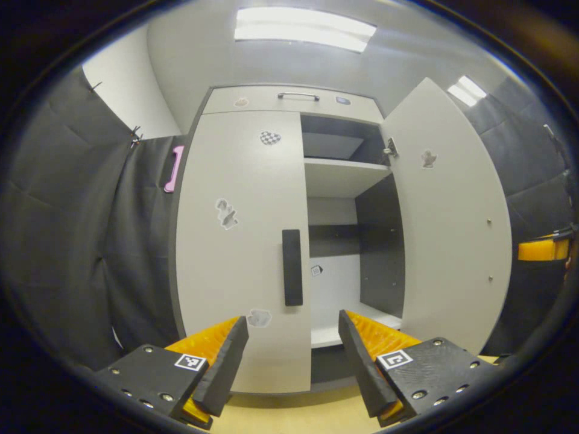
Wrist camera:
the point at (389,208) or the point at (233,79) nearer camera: point at (389,208)
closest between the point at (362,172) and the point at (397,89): point at (362,172)
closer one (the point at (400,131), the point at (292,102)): point at (400,131)
